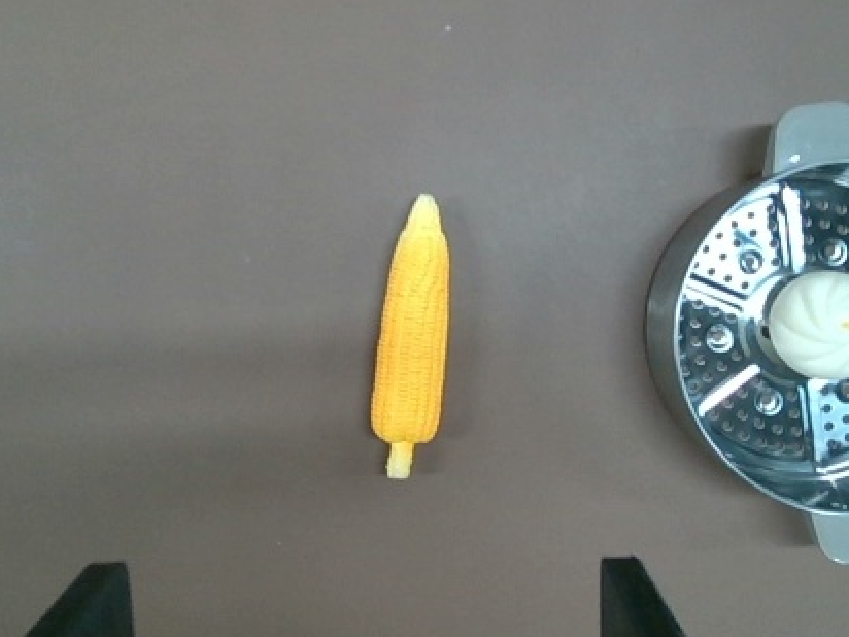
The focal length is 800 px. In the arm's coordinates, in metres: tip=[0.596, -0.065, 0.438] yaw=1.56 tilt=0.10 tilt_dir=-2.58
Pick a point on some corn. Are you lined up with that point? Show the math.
Corn: at (417, 345)
Going straight down, the gripper lands at: (431, 345)
Gap right in the picture ≈ -0.010 m
Gap up in the picture ≈ 0.001 m
Picture right, in the arm's axes = (cos(yaw), sin(yaw)) = (cos(1.56), sin(1.56)) = (0.011, 1.000)
Picture up, in the arm's axes = (-sin(yaw), cos(yaw)) = (-1.000, 0.011)
Move = gap right × picture right + gap up × picture up = -0.010 × (0.011, 1.000) + 0.001 × (-1.000, 0.011) = (-0.001, -0.010) m
Target = tip + move = (0.596, -0.065) + (-0.001, -0.010) = (0.595, -0.075) m
Length of the move = √((-0.001)² + (-0.010)²) = 0.010 m
Lined up (within 0.02 m)? 0.010 < 0.02, so yes
